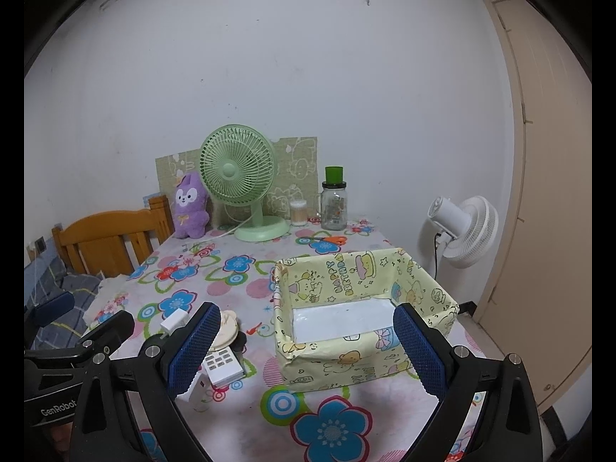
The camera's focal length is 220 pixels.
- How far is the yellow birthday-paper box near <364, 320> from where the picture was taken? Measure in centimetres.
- 30.9 cm
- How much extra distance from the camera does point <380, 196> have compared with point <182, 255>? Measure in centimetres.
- 22.3 cm
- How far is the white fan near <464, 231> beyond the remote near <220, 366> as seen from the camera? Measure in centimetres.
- 40.5 cm
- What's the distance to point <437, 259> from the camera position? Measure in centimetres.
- 72.3 cm
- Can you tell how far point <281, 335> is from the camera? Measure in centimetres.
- 18.1 cm
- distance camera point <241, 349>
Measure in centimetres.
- 27.2 cm
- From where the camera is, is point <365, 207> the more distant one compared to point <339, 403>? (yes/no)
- yes
